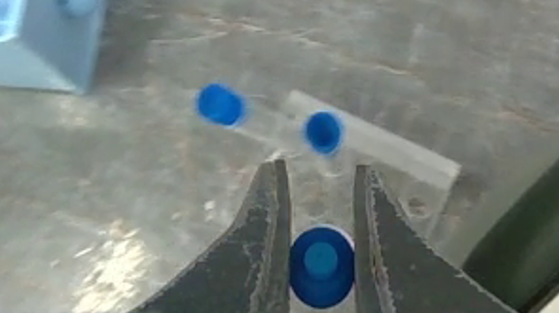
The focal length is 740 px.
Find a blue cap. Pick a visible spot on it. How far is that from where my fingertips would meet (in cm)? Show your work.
Where the fingertips would meet: pixel (328, 185), depth ≈ 14.9 cm
Blue cap: pixel (323, 251), depth ≈ 12.3 cm
Forward = object depth − fingertip depth = 12.3 − 14.9 = -2.6 cm
Right of the fingertips ≈ 0.0 cm
Down from the fingertips ≈ 0.7 cm
Distance = √(forward² + right² + down²) = √((-2.6)² + 0.0² + 0.7²) = 2.7 cm
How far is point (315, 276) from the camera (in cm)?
12.1
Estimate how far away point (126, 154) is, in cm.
33.7
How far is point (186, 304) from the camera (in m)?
0.080
